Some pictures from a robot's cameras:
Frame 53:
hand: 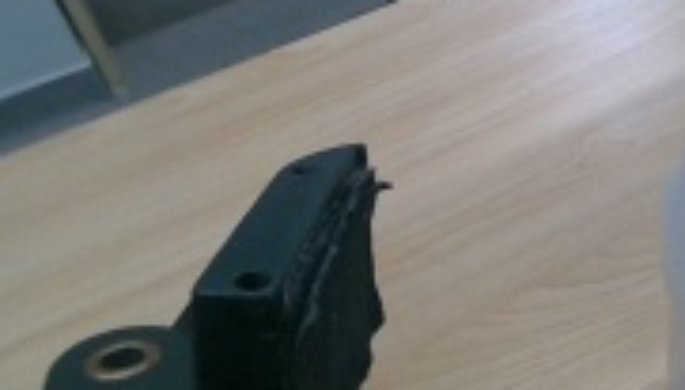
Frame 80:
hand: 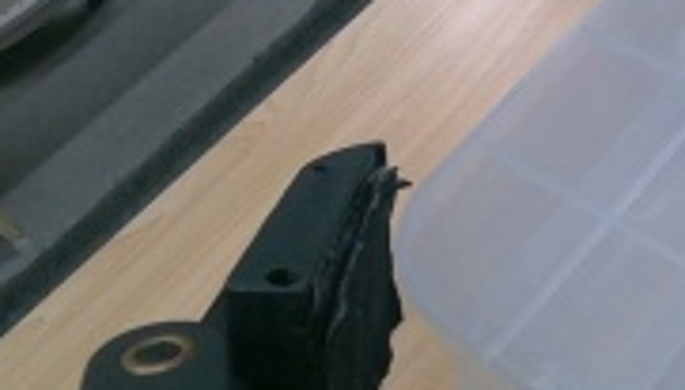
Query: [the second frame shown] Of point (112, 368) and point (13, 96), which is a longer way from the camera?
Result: Probably point (13, 96).
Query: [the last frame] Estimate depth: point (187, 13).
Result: Maybe 1.804 m.
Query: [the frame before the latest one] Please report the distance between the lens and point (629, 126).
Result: That's 0.400 m.
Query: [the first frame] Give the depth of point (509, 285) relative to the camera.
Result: Roughly 0.353 m from the viewpoint.
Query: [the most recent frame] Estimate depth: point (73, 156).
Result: Somewhere near 1.652 m.
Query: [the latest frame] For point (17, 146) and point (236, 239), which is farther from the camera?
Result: Point (17, 146) sits farther back.
